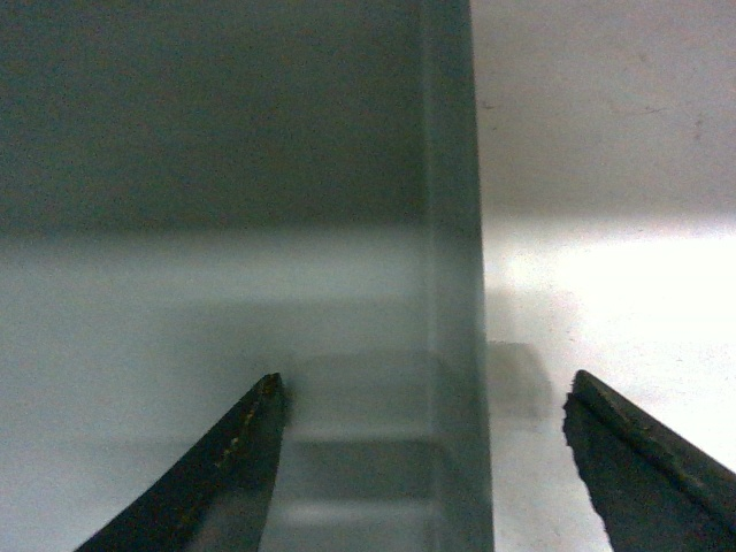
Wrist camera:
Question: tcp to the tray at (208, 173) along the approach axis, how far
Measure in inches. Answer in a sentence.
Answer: In the gripper's forward direction, the gap from the tips to the tray at (208, 173) measures 1.3 in.

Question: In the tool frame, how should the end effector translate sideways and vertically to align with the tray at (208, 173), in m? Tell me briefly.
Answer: You'd move 0.050 m to the left and 0.038 m up.

